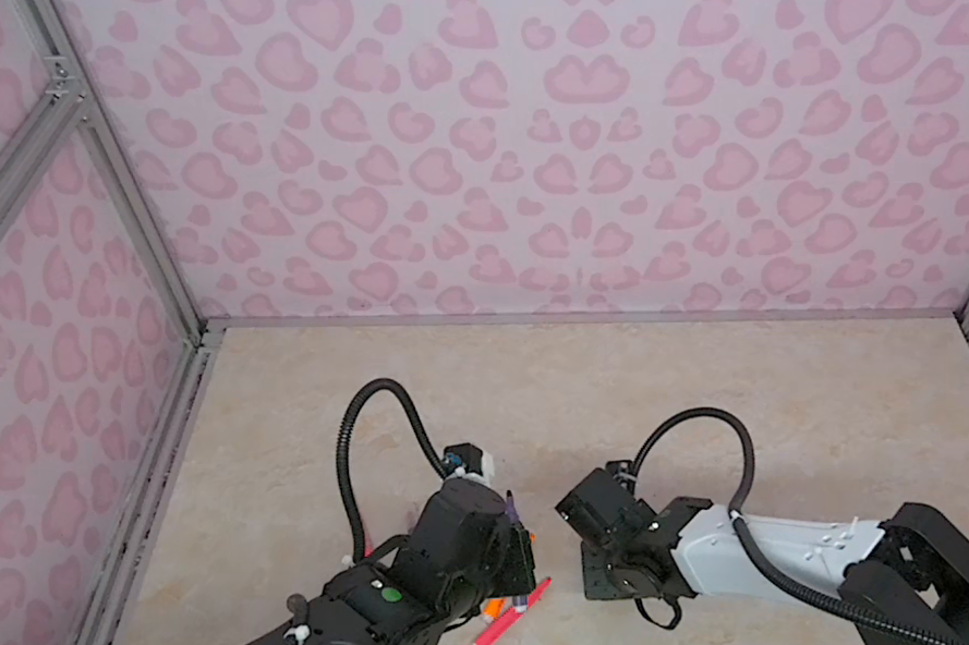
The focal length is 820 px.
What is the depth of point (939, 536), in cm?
53.6
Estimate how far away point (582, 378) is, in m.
1.164
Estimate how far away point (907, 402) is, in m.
1.137
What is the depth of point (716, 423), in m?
0.834
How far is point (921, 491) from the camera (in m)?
1.044
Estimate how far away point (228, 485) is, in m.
1.056
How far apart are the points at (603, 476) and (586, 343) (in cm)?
46.3
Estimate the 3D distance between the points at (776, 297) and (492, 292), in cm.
43.6
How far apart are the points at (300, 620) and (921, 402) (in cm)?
91.2
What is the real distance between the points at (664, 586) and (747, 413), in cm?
48.3
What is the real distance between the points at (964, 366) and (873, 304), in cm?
15.8
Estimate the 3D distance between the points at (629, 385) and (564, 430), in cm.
12.9
